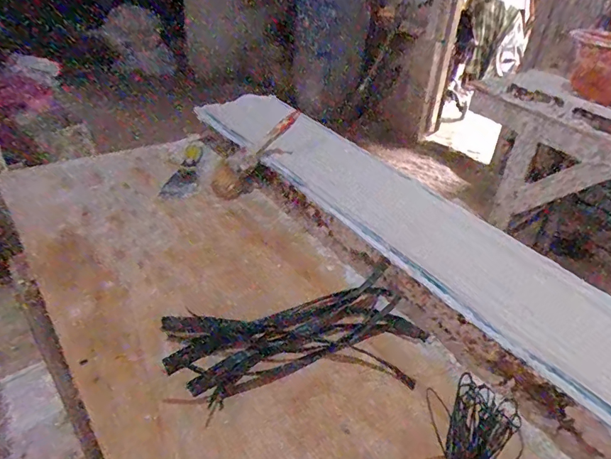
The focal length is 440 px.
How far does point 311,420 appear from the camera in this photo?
17.97 inches

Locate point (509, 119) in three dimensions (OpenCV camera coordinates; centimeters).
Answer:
(67.0, -36.2, 138.9)

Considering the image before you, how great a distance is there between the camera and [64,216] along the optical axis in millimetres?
709

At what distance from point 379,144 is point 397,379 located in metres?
2.505

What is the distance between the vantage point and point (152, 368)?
48.5 centimetres

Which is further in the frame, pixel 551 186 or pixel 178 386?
pixel 551 186

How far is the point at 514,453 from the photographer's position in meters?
0.426

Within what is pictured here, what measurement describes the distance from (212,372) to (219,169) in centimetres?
39.1

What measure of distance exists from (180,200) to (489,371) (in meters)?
0.544

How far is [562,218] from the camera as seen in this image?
4.602ft

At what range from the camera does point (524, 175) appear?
1.368 m

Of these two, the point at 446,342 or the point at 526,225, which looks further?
the point at 526,225

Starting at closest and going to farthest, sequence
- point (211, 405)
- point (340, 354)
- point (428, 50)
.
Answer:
point (211, 405) → point (340, 354) → point (428, 50)

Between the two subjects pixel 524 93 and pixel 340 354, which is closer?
pixel 340 354

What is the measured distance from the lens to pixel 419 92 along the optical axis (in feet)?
8.939

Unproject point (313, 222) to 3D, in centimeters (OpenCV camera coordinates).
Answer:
(1.4, -1.1, 71.2)

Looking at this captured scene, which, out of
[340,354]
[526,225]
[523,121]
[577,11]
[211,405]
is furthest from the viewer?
[577,11]

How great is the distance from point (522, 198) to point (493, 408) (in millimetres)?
1205

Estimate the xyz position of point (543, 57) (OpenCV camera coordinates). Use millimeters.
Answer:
(1184, -854, 2098)

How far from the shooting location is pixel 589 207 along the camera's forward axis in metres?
1.369

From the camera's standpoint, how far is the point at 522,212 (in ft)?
4.685

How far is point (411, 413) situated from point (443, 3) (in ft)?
8.180

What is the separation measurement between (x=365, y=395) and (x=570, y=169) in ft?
3.712
